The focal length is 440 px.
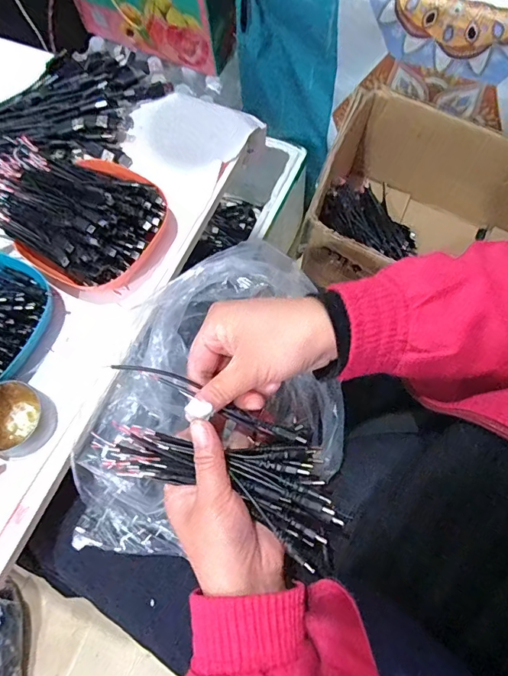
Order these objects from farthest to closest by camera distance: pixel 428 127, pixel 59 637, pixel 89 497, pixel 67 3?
pixel 67 3 > pixel 59 637 > pixel 428 127 > pixel 89 497

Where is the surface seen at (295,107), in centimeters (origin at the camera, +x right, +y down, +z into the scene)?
(8.0, -40.8, 83.1)

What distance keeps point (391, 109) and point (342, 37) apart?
12.2 cm

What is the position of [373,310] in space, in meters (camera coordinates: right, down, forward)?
(0.081, -0.016, 0.291)

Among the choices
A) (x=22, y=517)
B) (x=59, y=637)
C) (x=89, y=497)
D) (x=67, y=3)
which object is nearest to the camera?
(x=89, y=497)

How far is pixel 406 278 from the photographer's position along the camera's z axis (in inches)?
12.06

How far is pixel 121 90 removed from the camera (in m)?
0.544

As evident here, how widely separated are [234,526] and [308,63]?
0.738 m

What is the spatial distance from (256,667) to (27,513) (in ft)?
0.797

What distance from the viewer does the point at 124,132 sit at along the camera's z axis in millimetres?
537

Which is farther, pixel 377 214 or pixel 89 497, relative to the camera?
pixel 377 214

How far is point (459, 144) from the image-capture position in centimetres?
70.7

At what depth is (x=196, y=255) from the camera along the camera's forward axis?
3.057ft

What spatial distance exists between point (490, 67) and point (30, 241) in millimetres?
623

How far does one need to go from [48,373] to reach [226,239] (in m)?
0.638

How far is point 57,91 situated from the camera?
0.542 m

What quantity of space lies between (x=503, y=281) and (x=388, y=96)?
50.3cm

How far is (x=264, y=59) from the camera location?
77.6 centimetres

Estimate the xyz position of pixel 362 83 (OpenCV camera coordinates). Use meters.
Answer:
(0.175, -0.393, 0.718)

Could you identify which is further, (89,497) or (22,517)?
(22,517)

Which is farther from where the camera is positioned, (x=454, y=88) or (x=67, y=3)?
(x=67, y=3)

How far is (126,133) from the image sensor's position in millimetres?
543

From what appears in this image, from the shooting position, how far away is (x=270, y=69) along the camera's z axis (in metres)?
0.788
